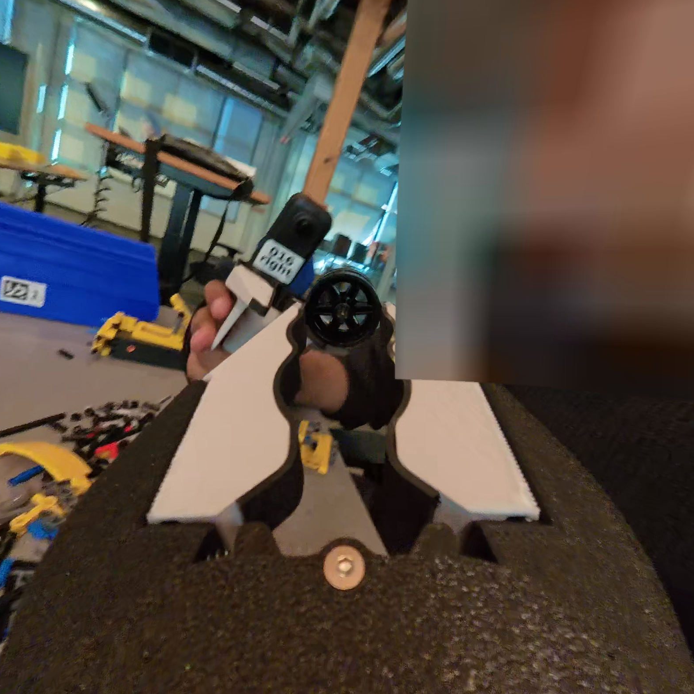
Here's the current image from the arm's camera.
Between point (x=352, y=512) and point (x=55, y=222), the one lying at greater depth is point (x=55, y=222).
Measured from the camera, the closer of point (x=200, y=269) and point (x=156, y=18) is point (x=200, y=269).
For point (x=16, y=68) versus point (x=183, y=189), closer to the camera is point (x=183, y=189).
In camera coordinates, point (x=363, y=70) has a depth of 2.61 metres.
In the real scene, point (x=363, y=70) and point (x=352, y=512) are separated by 3.18 metres, point to point.
